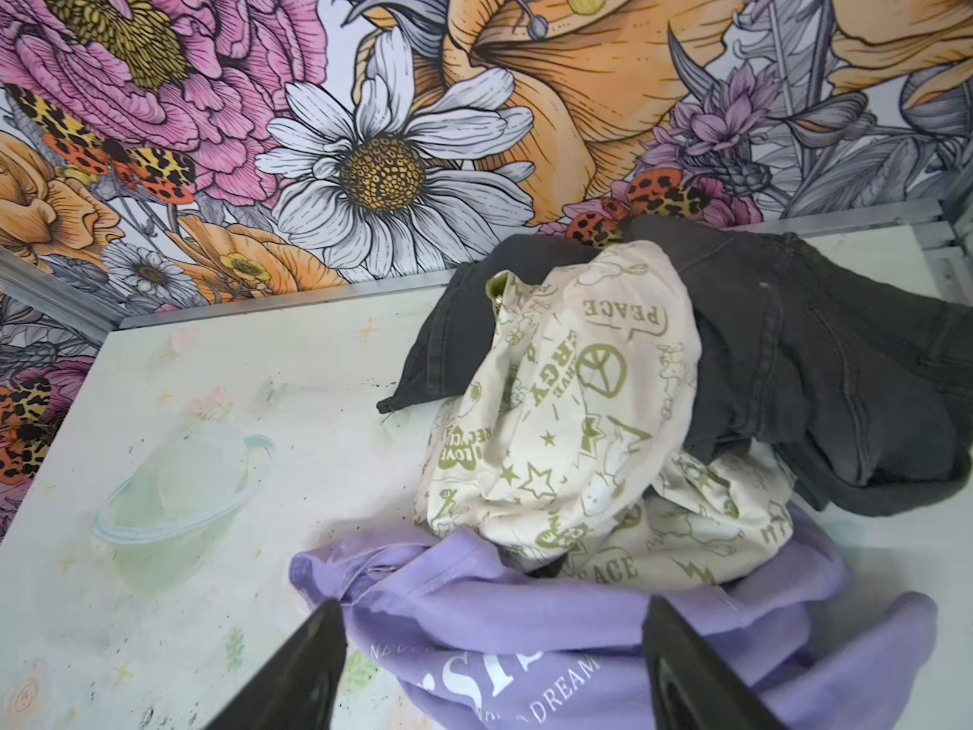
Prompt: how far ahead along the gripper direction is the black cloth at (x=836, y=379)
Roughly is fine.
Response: 15 centimeters

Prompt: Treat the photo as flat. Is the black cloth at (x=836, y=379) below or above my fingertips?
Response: above

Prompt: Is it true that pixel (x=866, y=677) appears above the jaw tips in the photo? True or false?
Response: false

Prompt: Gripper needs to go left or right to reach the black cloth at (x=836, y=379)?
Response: right

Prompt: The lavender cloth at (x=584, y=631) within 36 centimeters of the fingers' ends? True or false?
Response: true

